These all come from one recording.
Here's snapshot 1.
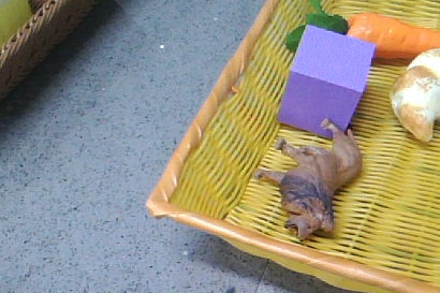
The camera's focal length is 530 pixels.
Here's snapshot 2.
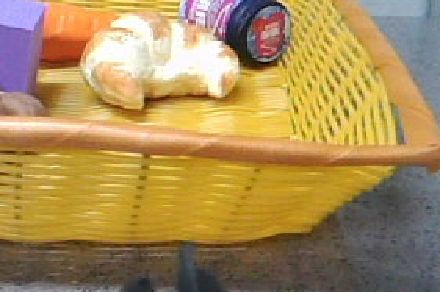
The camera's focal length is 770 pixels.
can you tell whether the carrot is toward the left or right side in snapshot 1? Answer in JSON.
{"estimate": "right"}

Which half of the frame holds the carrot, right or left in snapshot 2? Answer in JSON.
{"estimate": "left"}

